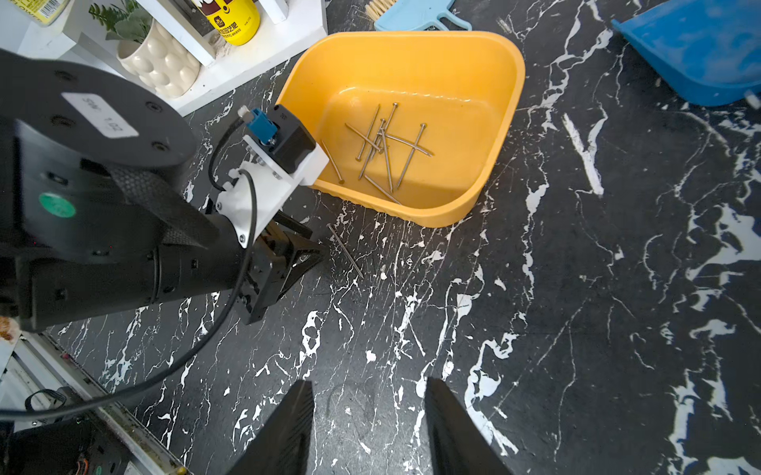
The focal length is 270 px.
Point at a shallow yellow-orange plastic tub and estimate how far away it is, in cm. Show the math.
Location: (453, 76)
Edges: (363, 205), (421, 31)
Span in the image = √((421 − 363)² + (205 − 31)²) = 183 px
Real span ≈ 17.0 cm
Depth = focal length × real span ÷ span in the image = 270 × 17.0 ÷ 183 = 25.1 cm
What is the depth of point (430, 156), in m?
0.29
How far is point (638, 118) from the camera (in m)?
0.23
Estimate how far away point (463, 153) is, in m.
0.27
